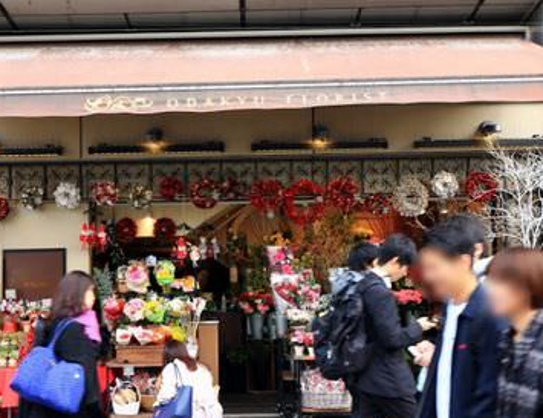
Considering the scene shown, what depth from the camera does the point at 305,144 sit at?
837 cm

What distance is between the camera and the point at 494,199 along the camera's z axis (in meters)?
8.55

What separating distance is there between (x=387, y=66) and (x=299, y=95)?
1116mm

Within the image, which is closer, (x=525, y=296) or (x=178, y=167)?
(x=525, y=296)

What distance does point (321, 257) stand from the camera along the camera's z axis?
877cm

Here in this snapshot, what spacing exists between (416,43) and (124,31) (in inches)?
134

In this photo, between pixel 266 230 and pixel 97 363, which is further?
pixel 266 230

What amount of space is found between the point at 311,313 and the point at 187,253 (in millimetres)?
1970

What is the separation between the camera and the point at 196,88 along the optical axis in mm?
6560

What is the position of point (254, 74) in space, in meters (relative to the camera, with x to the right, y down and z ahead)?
(-0.17, -1.31, 6.87)

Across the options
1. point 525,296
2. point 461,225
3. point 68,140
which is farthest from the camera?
point 68,140

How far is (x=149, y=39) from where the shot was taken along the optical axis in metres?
8.24

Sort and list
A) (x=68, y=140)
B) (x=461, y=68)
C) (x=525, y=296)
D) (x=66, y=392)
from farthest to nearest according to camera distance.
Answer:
1. (x=68, y=140)
2. (x=461, y=68)
3. (x=66, y=392)
4. (x=525, y=296)

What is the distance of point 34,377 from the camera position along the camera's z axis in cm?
427

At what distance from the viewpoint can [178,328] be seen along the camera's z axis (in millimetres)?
7190

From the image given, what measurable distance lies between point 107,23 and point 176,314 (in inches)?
140

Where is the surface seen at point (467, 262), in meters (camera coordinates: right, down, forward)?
(0.87, 0.24, 3.16)

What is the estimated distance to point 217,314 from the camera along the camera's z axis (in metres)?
9.01

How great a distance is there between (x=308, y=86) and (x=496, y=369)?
423 centimetres

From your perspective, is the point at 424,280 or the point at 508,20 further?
the point at 508,20

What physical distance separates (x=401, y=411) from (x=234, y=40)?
5102 millimetres

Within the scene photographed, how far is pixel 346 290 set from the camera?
4.83 m

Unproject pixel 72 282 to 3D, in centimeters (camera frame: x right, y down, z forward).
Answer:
(-126, 47, 440)
